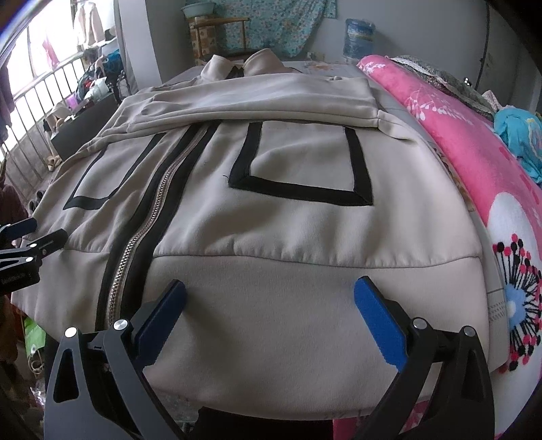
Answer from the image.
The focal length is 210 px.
Locate the zipper and estimate the distance from the camera (centimetres).
=> 139,233, 13 cm
Distance of the large beige zip jacket near 291,217 from camera < 20 cm? (Y/N)
=> Y.
What distance separates pixel 140,215 from the camera? No need to be exact.
=> 15 cm, roughly.
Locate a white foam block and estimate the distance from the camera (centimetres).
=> I don't see the white foam block anywhere in the frame.
